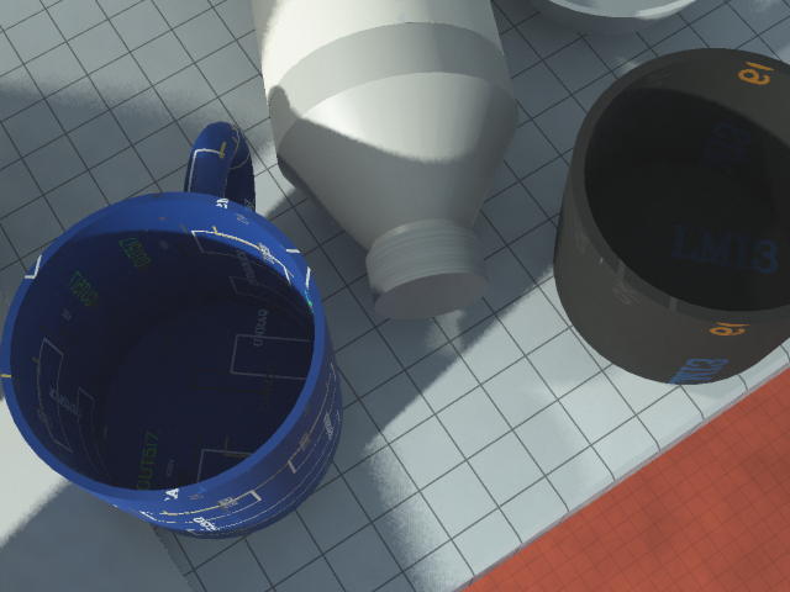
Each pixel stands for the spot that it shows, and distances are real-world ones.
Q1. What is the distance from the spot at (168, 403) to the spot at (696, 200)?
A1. Around 164 mm

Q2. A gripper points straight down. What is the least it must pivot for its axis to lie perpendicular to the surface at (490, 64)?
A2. Around 51°

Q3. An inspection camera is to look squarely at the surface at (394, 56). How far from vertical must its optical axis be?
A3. Around 3°

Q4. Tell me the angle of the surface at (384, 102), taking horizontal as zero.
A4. Around 35°

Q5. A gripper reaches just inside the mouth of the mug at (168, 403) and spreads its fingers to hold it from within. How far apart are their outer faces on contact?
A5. Around 67 mm

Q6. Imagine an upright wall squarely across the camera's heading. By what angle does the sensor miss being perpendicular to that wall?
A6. Around 21°

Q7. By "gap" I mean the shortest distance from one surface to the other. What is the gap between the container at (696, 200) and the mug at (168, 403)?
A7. Around 65 mm

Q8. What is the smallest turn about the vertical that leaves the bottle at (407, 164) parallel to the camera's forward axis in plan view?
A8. Around 6°

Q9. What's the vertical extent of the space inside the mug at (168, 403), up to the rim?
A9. Around 64 mm

